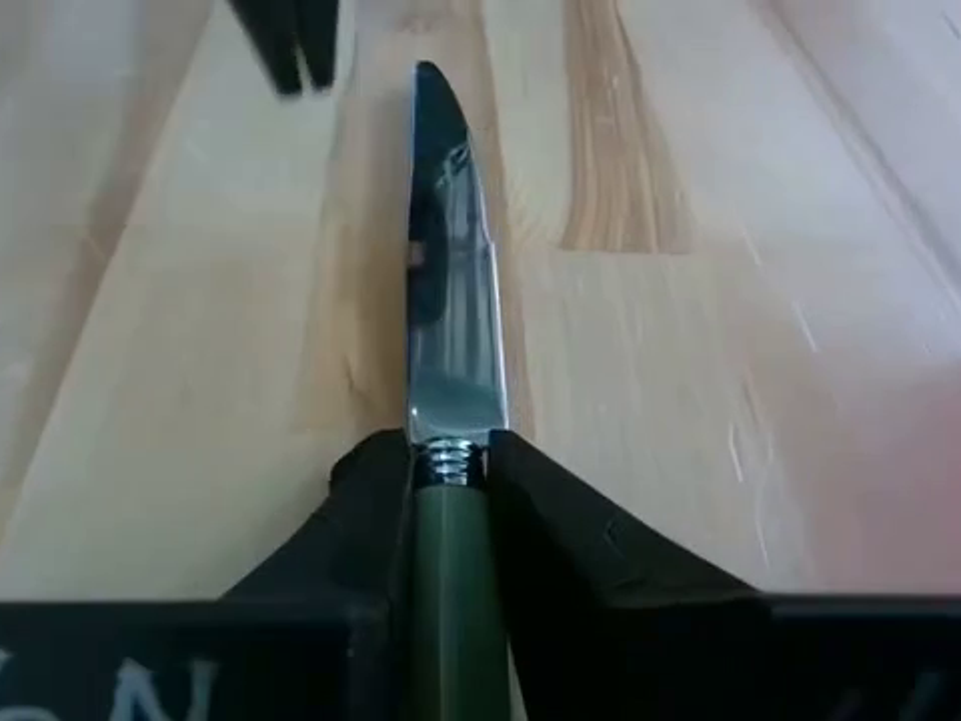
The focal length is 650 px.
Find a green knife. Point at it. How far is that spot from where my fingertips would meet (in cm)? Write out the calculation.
Where the fingertips would meet: pixel (461, 466), depth ≈ 10.9 cm
Green knife: pixel (457, 403), depth ≈ 10.6 cm
Forward = object depth − fingertip depth = 10.6 − 10.9 = -0.3 cm
Right of the fingertips ≈ -0.1 cm
Down from the fingertips ≈ -1.1 cm
Distance = √(forward² + right² + down²) = √((-0.3)² + (-0.1)² + (-1.1)²) = 1.1 cm
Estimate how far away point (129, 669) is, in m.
0.035
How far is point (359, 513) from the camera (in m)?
0.075
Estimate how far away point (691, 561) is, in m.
0.067
